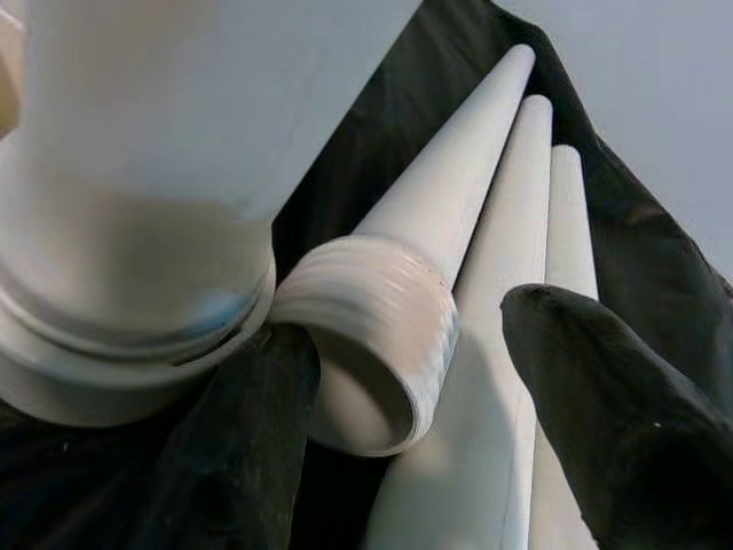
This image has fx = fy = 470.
| depth to the loose leg at (379,344) | 9.4 centimetres |
| pixel (238,442) → the loose leg at (379,344) length | 3.8 centimetres |
| pixel (238,442) camera depth | 6.2 centimetres |
| pixel (407,401) observed depth | 9.7 centimetres |
| farther from lens, pixel (326,368) or pixel (17,336) | pixel (326,368) |
